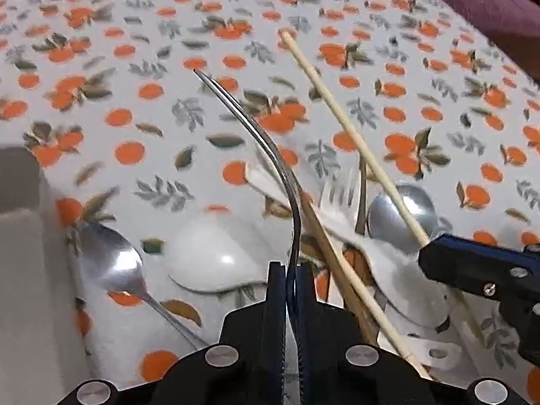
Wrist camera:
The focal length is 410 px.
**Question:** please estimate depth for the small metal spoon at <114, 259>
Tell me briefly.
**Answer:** The range from the camera to the small metal spoon at <114, 259> is 0.211 m.

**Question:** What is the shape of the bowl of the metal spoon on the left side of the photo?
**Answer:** The bowl of the spoon is a rounded oval.

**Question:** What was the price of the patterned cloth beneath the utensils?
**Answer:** The price of the cloth cannot be determined from the photo.

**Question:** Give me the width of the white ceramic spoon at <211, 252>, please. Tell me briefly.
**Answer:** The physical width of the white ceramic spoon at <211, 252> comes out to 0.062 m.

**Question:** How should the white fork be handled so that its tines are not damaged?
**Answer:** Grasp it gently by the handle.

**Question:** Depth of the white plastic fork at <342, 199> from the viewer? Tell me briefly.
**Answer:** The distance between the lens and the white plastic fork at <342, 199> is 0.269 m.

